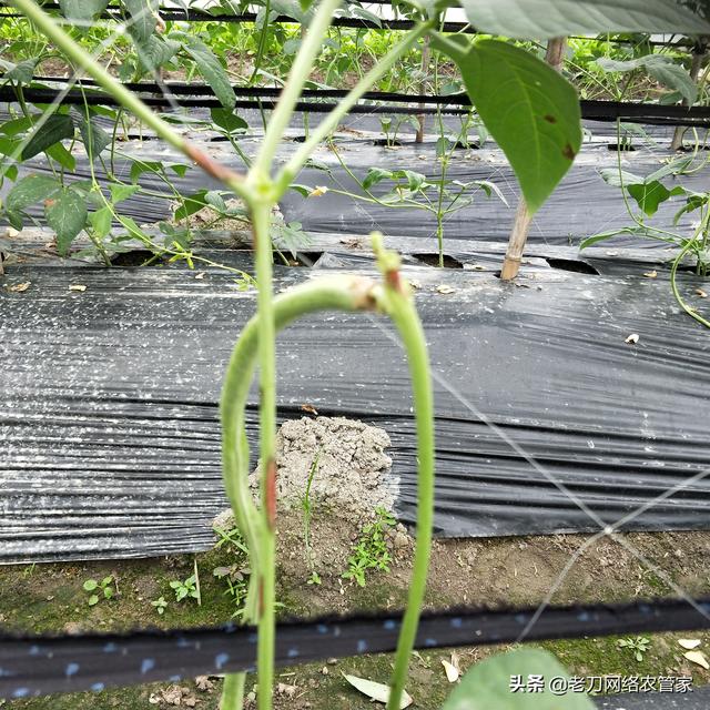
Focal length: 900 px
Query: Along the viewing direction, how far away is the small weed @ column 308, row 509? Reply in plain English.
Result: 0.913 m.
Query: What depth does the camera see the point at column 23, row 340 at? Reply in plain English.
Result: 1.045 m, roughly.
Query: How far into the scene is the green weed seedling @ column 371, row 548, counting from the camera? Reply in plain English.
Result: Roughly 0.911 m.
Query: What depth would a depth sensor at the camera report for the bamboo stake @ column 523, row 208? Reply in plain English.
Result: About 1.192 m.
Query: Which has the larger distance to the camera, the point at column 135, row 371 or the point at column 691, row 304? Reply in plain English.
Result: I think the point at column 691, row 304.
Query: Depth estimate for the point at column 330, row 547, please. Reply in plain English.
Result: 0.904 m from the camera.
